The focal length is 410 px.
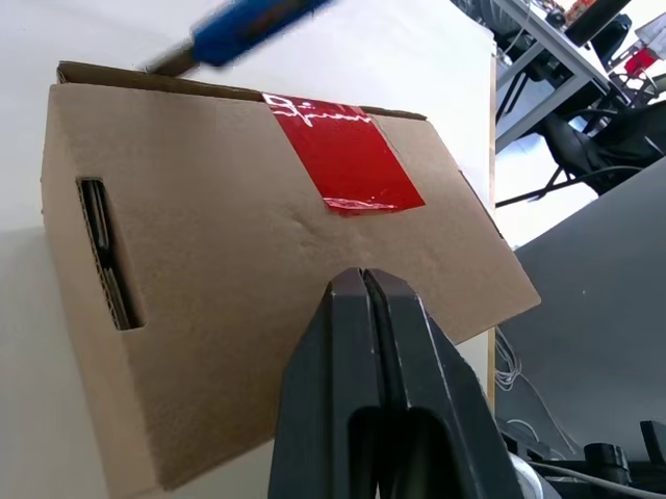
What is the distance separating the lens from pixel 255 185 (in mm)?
104

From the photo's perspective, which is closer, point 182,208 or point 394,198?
point 182,208

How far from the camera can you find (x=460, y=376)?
0.202 feet

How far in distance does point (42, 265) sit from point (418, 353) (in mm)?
119

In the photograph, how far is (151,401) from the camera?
73 millimetres

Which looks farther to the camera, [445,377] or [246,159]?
[246,159]

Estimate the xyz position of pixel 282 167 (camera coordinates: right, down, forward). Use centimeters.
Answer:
(-1.3, -2.3, 11.2)

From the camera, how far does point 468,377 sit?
6.2 centimetres

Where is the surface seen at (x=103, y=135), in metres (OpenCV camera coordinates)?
(-0.049, -0.025, 0.088)

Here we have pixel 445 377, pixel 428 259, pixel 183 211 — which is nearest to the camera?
pixel 445 377

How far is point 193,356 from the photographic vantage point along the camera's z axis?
0.247ft

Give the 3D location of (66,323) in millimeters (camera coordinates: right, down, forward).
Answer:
(-78, 21, 120)

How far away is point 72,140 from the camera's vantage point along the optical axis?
0.08 meters

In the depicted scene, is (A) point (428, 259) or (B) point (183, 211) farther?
(A) point (428, 259)

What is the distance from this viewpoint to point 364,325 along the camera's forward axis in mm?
73

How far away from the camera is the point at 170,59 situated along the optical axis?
114 mm

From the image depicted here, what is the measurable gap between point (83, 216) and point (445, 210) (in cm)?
11.6

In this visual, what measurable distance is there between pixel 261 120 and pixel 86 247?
0.06 meters

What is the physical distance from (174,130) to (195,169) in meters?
0.01

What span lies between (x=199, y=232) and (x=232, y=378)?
3.2 cm

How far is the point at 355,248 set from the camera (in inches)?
4.39

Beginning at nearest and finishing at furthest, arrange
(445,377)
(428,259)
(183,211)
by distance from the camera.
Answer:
(445,377) < (183,211) < (428,259)

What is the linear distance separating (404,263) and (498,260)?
0.05 m
